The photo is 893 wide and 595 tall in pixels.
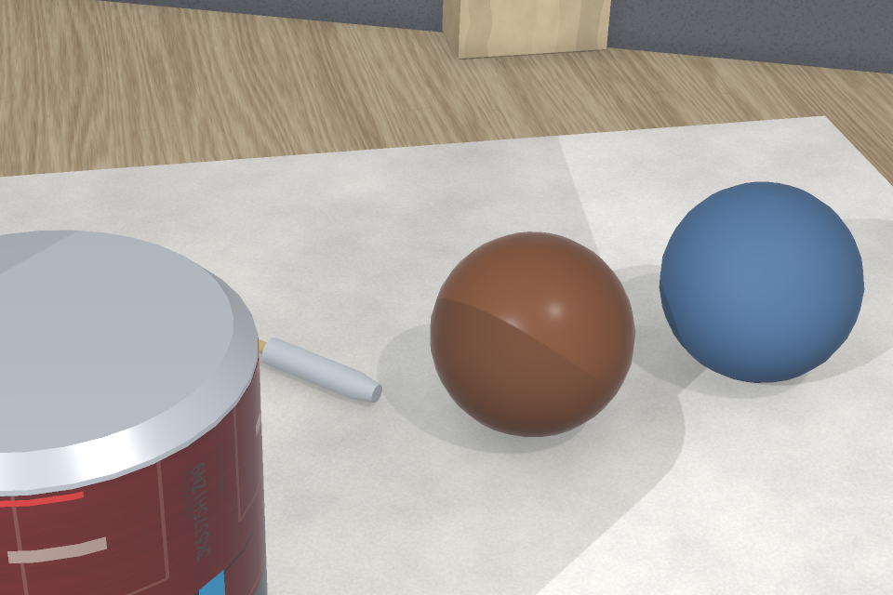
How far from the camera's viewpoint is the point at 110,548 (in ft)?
0.808

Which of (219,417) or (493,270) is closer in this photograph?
(219,417)

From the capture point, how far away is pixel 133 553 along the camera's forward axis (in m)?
0.249

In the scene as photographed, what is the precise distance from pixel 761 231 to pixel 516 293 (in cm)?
7.1

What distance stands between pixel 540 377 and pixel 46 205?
8.11 inches

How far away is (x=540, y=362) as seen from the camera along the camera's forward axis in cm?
39.2

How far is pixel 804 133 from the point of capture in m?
0.585

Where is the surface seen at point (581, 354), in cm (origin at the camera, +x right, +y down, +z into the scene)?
(3.3, 1.4, 39.4)

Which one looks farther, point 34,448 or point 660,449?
point 660,449

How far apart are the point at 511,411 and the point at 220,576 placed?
144 millimetres

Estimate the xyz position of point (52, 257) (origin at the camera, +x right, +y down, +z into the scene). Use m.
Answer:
(-0.070, -0.007, 0.283)

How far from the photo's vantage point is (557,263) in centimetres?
39.8

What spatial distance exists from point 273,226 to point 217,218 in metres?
0.019

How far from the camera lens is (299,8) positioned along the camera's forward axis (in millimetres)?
2656

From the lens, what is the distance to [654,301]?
48.4 cm

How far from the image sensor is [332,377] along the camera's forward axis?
43.4 cm

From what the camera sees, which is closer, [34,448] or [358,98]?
[34,448]
